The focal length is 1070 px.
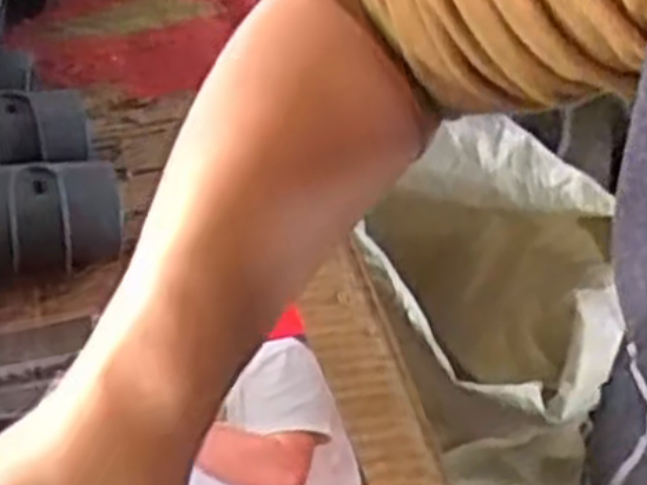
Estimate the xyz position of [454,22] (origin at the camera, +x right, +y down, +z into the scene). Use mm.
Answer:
(39, -66, 324)

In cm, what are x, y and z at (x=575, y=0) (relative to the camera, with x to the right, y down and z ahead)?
(6.7, -6.5, 29.0)

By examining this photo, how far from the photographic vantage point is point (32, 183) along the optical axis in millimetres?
485

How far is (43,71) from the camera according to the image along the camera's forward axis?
0.65m

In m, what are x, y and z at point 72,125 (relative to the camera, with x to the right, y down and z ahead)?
(-0.132, -0.062, 0.551)

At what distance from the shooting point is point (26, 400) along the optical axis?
440mm

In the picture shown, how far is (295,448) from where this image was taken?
41.3 centimetres

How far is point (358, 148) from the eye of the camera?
33.6 centimetres

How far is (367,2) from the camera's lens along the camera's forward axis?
34.3 cm

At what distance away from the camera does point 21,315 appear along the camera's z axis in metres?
0.47

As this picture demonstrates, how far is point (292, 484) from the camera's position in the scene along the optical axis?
401 mm

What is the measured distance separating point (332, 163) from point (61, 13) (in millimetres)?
430

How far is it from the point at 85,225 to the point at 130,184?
6.8cm

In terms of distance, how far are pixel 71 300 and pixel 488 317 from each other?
729mm

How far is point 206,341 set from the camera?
27.4 cm

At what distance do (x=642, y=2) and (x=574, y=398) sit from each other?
563mm
